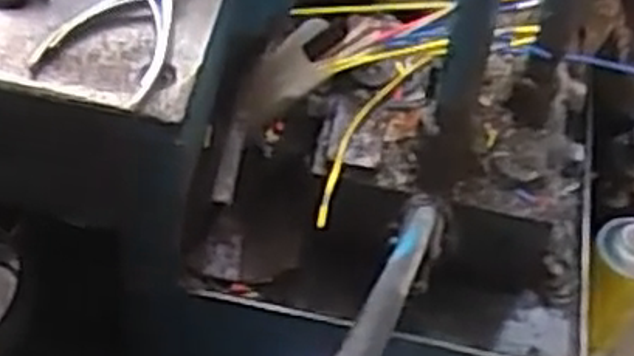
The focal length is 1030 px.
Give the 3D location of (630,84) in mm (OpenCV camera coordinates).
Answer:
(288, -86, 973)

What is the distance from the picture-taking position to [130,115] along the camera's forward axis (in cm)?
56.8

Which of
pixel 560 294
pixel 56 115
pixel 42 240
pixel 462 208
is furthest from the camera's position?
pixel 42 240

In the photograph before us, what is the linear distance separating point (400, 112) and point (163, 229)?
0.579ft

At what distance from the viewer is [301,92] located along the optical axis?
2.359 feet

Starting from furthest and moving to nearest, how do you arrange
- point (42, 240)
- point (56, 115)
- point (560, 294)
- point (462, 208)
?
1. point (42, 240)
2. point (560, 294)
3. point (462, 208)
4. point (56, 115)

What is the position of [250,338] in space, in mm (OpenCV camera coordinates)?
(-48, 115, 729)

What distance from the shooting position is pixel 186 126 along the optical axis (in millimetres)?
584

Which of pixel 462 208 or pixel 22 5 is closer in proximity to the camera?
pixel 22 5

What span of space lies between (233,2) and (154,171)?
0.12m

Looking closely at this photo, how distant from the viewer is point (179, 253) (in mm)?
673

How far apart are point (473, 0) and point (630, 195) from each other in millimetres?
440

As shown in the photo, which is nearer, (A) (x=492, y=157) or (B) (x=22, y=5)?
(B) (x=22, y=5)

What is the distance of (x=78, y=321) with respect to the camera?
87.0 cm

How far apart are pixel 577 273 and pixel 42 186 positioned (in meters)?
0.38

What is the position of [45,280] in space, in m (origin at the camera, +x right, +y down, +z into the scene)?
(-0.237, 0.090, 0.881)

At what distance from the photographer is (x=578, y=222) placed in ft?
2.54

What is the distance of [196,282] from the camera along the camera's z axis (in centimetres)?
70.3

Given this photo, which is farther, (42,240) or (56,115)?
(42,240)

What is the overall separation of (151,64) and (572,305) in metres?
0.35

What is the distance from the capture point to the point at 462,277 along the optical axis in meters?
0.73

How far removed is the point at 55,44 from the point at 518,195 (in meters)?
0.30

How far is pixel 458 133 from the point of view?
0.63 meters
